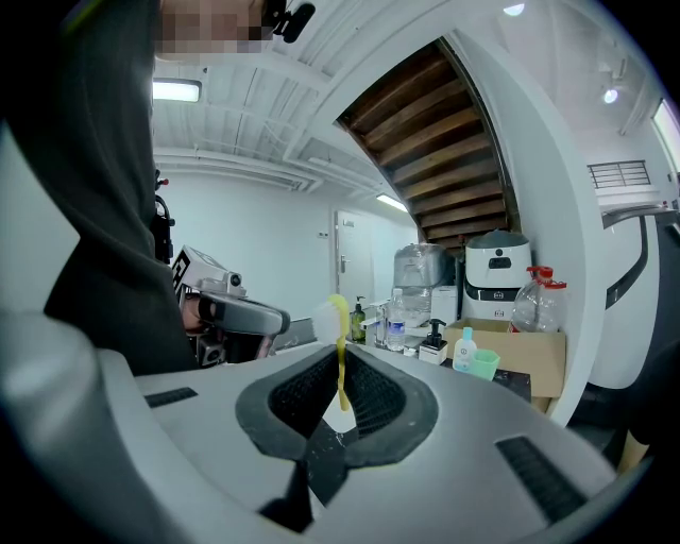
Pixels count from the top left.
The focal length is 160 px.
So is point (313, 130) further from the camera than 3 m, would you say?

No

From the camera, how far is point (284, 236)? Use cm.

236.9 cm

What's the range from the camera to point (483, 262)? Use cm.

94.6 cm

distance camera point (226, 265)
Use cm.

188.9 cm

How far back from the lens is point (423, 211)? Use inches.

78.5 in

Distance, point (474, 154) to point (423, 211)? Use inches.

38.3 in

